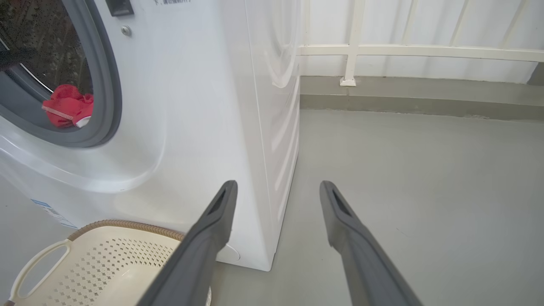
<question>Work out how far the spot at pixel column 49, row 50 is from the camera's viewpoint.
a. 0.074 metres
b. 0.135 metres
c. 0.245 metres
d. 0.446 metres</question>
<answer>d.</answer>
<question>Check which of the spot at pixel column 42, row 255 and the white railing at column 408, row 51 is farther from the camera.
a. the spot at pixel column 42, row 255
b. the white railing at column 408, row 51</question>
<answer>b.</answer>
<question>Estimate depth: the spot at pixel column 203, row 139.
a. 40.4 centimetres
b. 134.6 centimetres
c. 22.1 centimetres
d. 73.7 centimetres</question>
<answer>c.</answer>
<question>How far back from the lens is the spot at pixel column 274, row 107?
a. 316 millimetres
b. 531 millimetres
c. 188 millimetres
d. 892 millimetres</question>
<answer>a.</answer>
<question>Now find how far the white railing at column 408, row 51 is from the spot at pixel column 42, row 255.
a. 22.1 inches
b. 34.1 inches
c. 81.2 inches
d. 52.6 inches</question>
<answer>d.</answer>
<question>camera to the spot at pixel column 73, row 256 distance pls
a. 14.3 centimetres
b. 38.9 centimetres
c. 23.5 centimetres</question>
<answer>b.</answer>
